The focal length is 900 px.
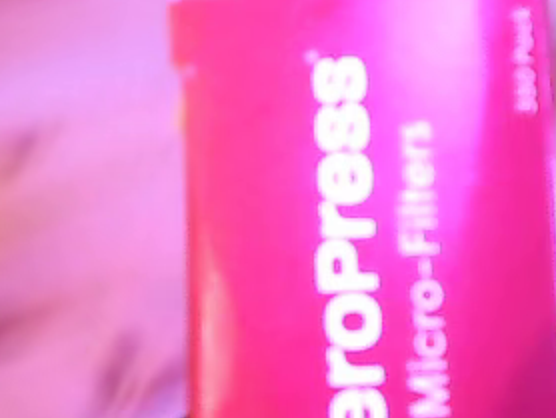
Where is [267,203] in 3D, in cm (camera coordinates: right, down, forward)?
(-0.1, -0.1, 8.4)

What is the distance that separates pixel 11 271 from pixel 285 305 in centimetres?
33.4

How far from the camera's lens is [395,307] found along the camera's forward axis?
82 mm

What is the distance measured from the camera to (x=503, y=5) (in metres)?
0.088

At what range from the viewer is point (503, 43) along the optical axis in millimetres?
87

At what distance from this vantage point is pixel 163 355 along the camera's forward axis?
0.371 meters

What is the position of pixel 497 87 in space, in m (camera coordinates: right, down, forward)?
(0.021, -0.012, 0.087)

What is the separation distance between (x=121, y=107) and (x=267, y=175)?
384 millimetres

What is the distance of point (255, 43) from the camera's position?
0.283 feet

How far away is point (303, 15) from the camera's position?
0.087 metres

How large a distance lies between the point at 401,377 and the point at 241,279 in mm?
17

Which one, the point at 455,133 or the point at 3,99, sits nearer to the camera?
the point at 455,133

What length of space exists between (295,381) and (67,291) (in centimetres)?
32.2

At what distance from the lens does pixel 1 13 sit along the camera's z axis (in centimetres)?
50.1

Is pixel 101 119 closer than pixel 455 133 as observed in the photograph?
No

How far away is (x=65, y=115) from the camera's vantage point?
45.5 cm

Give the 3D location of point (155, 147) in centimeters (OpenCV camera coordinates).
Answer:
(-5.9, -3.0, 44.1)

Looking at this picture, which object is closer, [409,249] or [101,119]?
[409,249]

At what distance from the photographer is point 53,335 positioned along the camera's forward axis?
37.7 cm

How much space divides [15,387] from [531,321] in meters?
0.311
